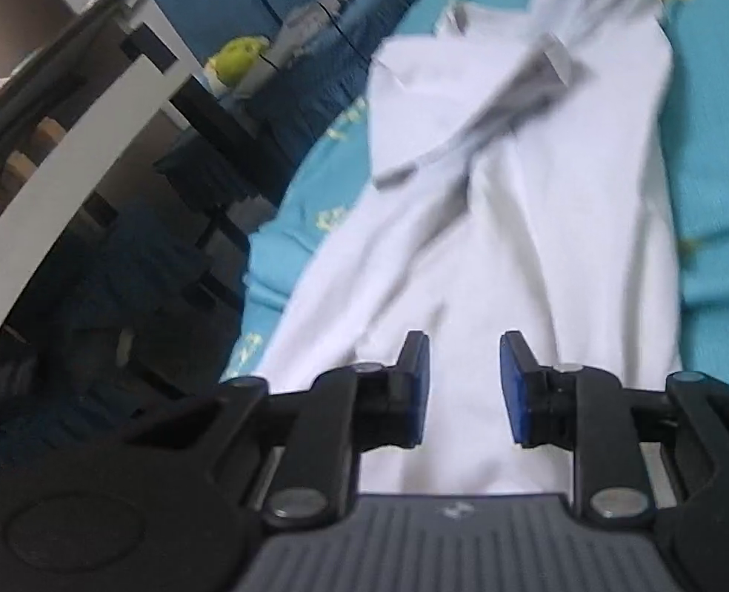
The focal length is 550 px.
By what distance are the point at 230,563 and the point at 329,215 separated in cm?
46.9

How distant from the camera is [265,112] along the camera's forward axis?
3.749 ft

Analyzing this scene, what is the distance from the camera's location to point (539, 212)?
0.864ft

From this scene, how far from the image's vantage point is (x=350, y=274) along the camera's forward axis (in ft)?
1.13

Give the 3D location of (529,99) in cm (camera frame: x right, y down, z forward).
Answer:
(10.4, -12.6, 32.7)

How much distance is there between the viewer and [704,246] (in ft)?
0.70

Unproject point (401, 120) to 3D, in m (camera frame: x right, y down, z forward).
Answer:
(0.028, -0.137, 0.415)

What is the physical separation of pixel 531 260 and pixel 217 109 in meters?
0.80

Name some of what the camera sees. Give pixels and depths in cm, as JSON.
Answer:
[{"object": "shirt", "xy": [526, 214], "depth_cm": 26.8}]

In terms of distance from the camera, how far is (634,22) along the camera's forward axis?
1.021 feet

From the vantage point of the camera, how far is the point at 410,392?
0.10 metres

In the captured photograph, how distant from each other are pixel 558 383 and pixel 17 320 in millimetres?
1288

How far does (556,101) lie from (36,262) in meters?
0.68

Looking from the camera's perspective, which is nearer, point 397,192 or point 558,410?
point 558,410

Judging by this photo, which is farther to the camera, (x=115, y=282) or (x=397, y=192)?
(x=115, y=282)

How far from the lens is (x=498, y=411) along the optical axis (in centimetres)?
21.1

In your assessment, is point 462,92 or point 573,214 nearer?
point 573,214

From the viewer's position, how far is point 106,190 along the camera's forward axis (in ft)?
4.83
